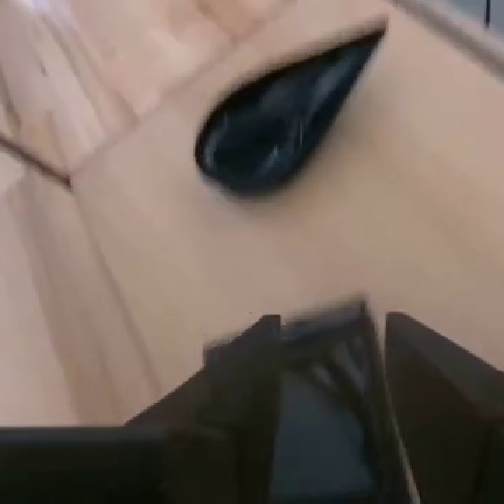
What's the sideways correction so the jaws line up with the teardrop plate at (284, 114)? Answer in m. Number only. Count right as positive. -0.015
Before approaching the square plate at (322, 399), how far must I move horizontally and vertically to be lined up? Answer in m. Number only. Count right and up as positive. (-0.001, -0.043)
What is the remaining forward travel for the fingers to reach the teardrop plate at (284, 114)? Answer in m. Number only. 0.115
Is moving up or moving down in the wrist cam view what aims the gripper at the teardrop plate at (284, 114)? up
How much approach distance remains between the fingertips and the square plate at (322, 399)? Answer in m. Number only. 0.030
